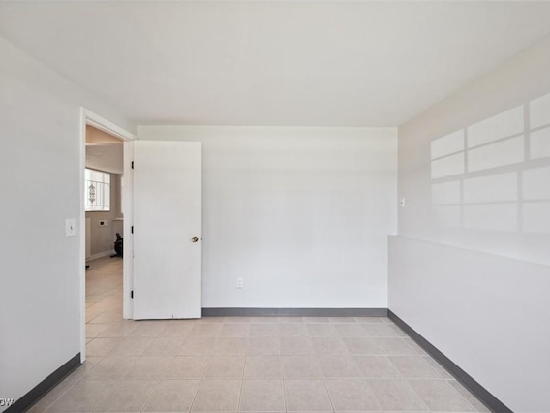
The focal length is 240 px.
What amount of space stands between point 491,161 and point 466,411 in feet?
5.32

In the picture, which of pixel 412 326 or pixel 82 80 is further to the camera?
pixel 412 326

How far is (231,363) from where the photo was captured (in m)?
1.93

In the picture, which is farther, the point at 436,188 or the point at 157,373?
the point at 436,188

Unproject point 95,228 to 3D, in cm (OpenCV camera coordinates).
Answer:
(-422, 51, 549)

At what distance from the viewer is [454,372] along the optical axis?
184 cm

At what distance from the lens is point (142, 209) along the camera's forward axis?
8.45 ft

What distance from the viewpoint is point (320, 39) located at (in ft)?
4.41

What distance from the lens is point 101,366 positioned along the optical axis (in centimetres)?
186

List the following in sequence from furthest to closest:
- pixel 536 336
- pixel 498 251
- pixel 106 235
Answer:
pixel 106 235 → pixel 498 251 → pixel 536 336

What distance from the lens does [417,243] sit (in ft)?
7.59

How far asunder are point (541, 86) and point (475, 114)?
1.35ft

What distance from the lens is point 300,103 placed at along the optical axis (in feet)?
7.08

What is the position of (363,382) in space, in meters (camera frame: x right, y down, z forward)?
(0.64, 1.28, 1.75)

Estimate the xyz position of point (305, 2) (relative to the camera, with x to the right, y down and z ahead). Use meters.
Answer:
(0.14, -0.94, 1.11)

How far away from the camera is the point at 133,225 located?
259 cm

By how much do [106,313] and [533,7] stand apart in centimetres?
418

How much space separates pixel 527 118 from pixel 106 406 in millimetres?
3117

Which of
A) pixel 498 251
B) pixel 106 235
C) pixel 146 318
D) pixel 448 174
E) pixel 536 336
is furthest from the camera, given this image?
pixel 106 235

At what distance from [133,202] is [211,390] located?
198 centimetres

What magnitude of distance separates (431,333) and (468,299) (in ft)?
1.86

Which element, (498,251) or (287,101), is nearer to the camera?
(498,251)

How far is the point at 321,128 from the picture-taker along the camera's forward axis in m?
2.80
